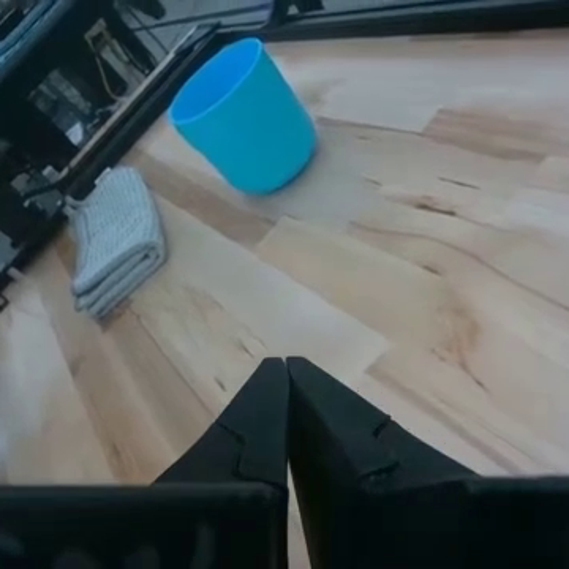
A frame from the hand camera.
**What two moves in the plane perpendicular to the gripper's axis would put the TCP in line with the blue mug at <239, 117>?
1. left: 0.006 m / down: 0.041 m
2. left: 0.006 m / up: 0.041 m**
2. left: 0.006 m / up: 0.041 m

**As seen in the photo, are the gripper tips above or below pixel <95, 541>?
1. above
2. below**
1. above

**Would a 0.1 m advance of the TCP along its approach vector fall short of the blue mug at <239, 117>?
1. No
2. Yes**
2. Yes

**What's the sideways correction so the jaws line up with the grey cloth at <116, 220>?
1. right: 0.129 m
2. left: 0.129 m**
2. left: 0.129 m

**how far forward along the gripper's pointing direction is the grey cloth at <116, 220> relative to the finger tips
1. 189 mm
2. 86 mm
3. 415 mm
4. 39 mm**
3. 415 mm

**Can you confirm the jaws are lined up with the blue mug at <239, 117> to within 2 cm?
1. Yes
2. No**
2. No

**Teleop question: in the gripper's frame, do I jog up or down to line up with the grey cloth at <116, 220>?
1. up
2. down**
2. down

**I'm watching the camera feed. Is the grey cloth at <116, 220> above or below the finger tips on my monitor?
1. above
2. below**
1. above

